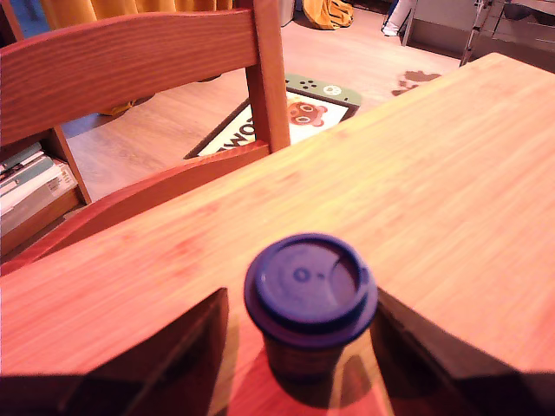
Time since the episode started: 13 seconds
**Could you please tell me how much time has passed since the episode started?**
13 seconds

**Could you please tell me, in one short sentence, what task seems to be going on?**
The gripper seems to be about to grasp a small object standing on a surface, or to have just let it go.

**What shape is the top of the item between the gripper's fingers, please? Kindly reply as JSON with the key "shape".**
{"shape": "round"}

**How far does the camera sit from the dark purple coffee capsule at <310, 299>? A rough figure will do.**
That's 4 in.

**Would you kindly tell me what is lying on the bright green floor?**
The floor isn't green; it's pale pinkish wood-like, with a mat on it.

